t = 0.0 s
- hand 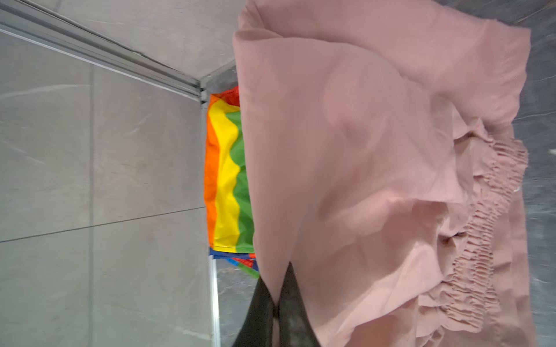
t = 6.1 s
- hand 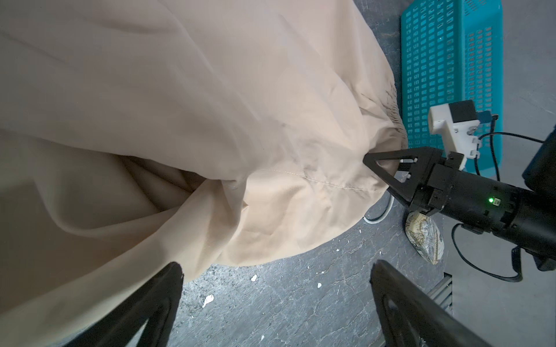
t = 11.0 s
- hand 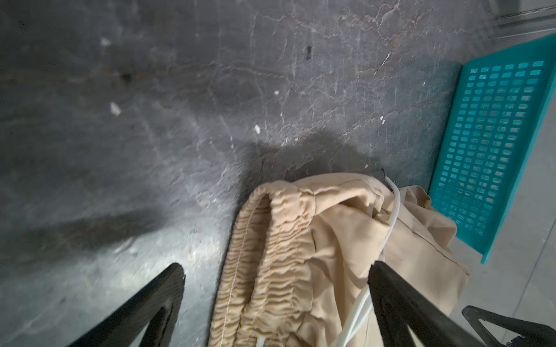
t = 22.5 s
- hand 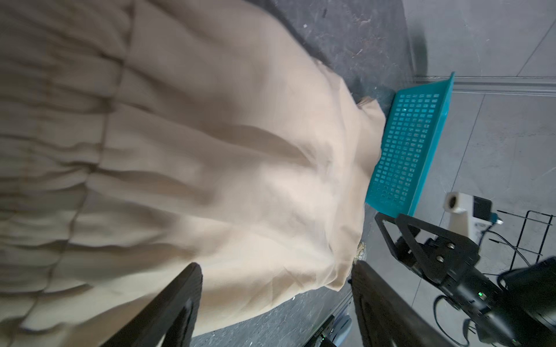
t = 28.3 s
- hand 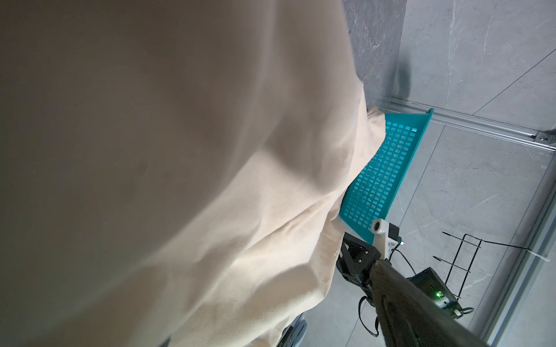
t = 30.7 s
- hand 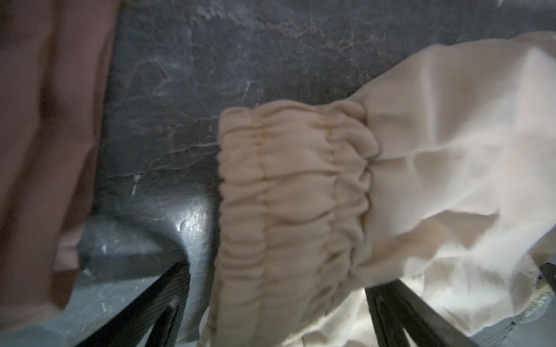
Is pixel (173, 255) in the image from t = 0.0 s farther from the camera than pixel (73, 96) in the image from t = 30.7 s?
yes
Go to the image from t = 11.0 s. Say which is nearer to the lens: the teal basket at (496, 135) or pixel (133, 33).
pixel (133, 33)
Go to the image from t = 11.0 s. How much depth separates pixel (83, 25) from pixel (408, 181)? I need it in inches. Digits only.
9.8
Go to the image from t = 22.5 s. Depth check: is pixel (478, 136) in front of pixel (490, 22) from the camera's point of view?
no
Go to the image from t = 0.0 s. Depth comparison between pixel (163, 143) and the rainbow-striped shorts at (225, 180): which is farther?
pixel (163, 143)
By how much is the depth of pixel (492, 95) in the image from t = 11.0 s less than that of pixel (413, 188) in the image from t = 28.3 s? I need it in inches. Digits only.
14.6
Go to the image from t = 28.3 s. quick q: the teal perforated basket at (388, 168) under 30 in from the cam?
yes
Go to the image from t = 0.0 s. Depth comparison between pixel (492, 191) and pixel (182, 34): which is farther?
pixel (182, 34)
